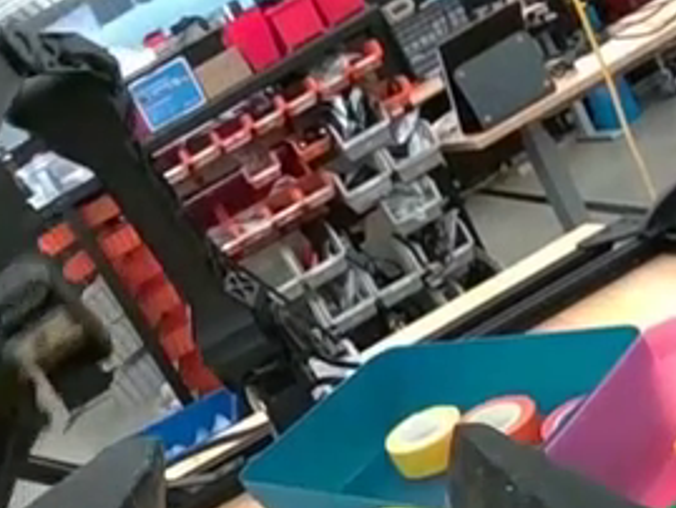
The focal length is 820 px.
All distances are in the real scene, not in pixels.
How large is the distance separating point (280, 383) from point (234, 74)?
68.33 inches

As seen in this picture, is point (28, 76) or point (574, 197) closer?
point (28, 76)

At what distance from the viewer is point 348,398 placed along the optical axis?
687 millimetres

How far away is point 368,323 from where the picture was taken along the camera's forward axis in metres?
2.399

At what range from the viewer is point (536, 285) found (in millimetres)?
815

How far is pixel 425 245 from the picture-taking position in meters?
2.437

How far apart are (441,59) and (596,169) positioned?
197.1 centimetres

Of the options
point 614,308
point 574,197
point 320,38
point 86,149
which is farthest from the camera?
point 574,197

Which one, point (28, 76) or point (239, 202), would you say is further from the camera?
point (239, 202)

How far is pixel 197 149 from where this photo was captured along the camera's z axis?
2.357 meters

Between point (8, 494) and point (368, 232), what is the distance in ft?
7.147

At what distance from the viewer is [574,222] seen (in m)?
2.696

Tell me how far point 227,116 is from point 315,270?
0.507 meters

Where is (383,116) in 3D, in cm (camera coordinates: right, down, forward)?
(11.7, -37.8, 235.1)

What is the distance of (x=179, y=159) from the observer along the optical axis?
2.344 meters

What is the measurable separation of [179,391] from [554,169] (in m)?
1.437

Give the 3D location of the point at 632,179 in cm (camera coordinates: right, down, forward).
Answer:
(125.8, -31.2, 377.8)

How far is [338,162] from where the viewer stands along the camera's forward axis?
2362 millimetres

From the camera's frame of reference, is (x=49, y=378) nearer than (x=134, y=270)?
Yes

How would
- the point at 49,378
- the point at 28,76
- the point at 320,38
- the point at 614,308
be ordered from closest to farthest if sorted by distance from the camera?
the point at 49,378
the point at 28,76
the point at 614,308
the point at 320,38

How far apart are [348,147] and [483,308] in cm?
153.0

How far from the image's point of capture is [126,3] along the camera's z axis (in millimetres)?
4762

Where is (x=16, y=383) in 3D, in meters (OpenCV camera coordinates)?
(-0.123, 0.049, 0.296)
